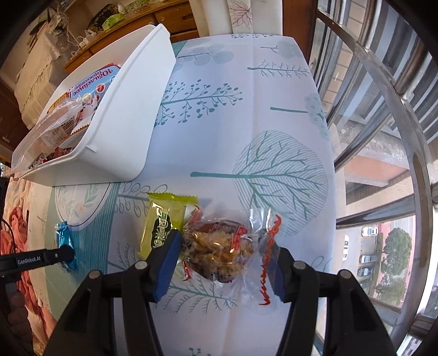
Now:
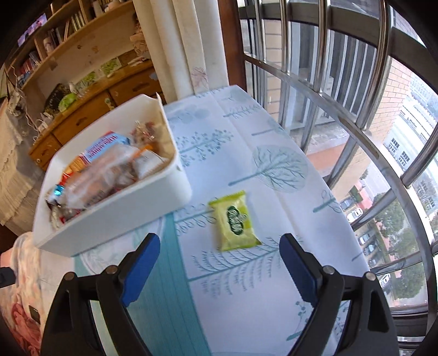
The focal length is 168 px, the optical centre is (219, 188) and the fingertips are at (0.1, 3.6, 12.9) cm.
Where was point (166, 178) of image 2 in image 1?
[79, 159]
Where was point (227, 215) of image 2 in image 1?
[155, 222]
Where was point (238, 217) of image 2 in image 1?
[166, 232]
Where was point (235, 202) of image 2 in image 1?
[174, 209]
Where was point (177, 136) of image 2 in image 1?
[176, 80]
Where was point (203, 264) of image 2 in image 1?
[122, 257]
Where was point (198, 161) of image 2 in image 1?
[177, 122]
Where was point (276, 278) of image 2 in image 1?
[181, 318]
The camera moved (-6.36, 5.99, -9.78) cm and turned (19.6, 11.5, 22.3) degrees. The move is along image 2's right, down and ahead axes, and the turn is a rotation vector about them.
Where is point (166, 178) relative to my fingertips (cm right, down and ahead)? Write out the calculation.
In image 1: (79, 159)
Lens distortion: too large to triangulate
Estimated depth ~ 16.0 cm
Right of the camera ~ -5.2 cm
Down from the camera ~ -1.0 cm
Offset = (right, down, depth) - fingertips = (-5.2, -1.0, 16.0) - (0.1, 3.6, 12.9) = (-5.3, -4.6, 3.1) cm
Between the fingers? no
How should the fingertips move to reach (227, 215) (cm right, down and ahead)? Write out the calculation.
In image 1: (155, 222)
Lens distortion: small
Without the rotation = (155, 222) rotated by (-19.6, -11.5, -22.3) degrees = (134, 334)
Parallax in y = 334 - 215 = 119 px
Pixels from centre = 334 - 188 = 146 px
Depth = (focal length * move down - pixels from centre * move ahead) / parallax = (168 * 5.99 - 146 * (-9.78)) / 119 = (1006.32 - (-1427.88)) / 119 = 2434.2 / 119 = 20.5 cm
Right of the camera = (x - centre x) * depth / focal length = (227 - 219) * 20.5 / 168 = 1.0 cm
Down from the camera = (y - centre y) * depth / focal length = (215 - 188) * 20.5 / 168 = 3.3 cm
Offset = (right, down, depth) - fingertips = (1.0, 3.3, 20.5) - (0.1, 3.6, 12.9) = (0.9, -0.3, 7.6) cm
Between the fingers? no
